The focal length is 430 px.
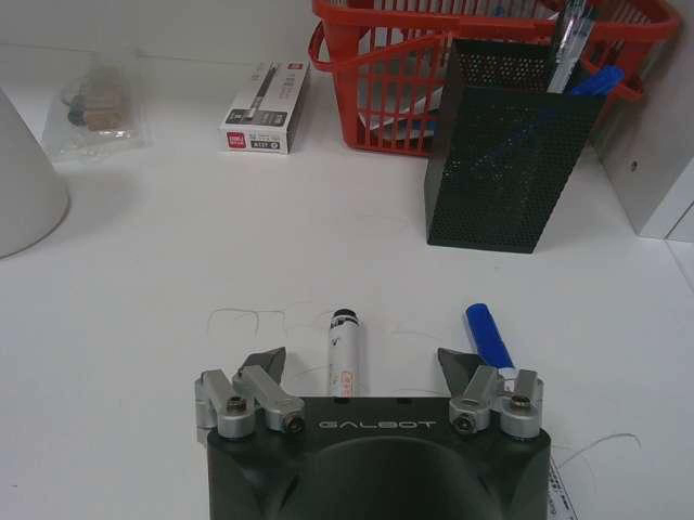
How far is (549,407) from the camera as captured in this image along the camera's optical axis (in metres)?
0.21

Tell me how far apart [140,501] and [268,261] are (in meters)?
0.15

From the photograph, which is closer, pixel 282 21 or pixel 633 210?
pixel 633 210

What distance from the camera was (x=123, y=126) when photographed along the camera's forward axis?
381 millimetres

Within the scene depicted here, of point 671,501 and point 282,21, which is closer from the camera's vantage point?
point 671,501

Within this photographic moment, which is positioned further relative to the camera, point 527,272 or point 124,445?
point 527,272

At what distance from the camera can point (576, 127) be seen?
0.22m

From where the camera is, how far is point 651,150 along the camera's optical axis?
297 mm

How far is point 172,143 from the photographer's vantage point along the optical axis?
37.3cm

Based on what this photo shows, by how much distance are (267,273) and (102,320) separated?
9.8cm

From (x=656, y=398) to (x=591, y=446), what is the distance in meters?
0.05

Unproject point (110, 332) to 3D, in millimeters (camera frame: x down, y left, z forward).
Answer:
(39, 130, 237)

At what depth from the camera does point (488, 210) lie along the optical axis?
0.865 feet

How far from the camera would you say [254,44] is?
1.571 feet

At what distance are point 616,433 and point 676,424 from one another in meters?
0.03

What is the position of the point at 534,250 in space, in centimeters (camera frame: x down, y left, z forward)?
(-0.9, -13.1, 28.8)

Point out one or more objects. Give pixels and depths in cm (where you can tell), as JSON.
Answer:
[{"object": "blue pen", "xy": [488, 337], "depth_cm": 22.3}, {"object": "small white box", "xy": [266, 108], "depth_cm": 37.4}, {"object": "black mesh pen cup", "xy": [504, 163]}, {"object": "white marker pen", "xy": [344, 355], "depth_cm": 21.3}]

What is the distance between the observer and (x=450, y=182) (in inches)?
9.96
